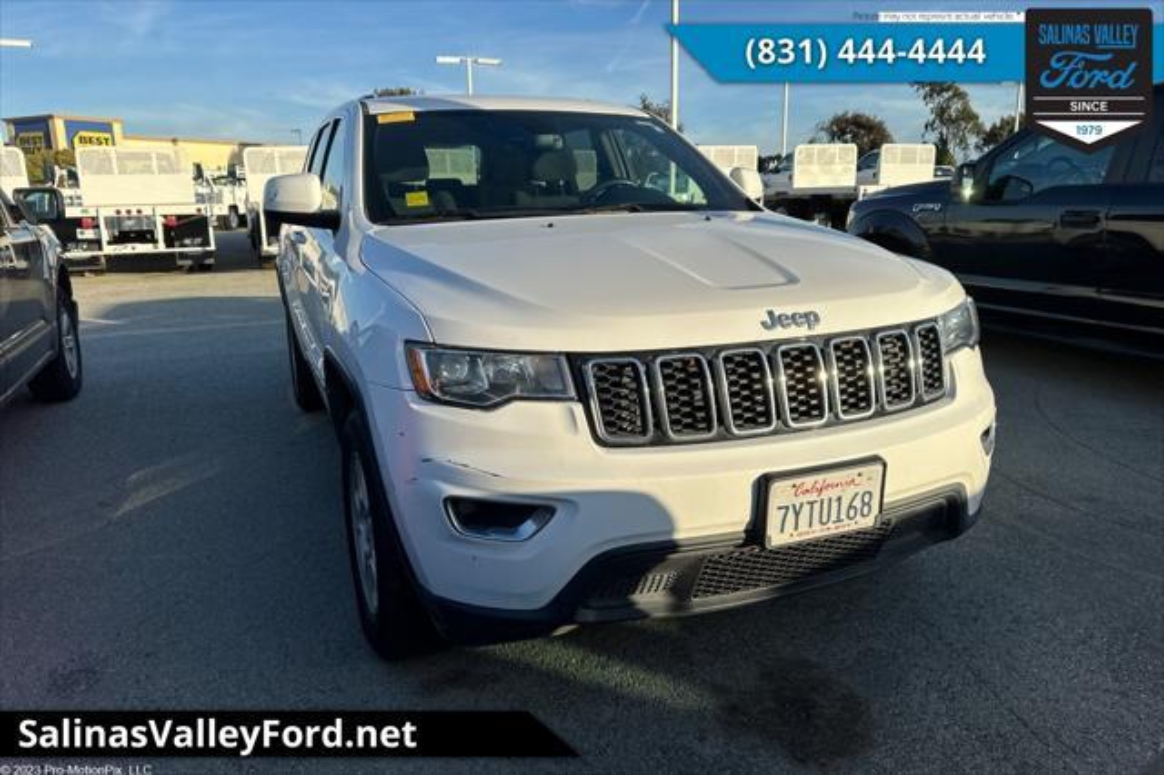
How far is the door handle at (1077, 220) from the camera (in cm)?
564.5
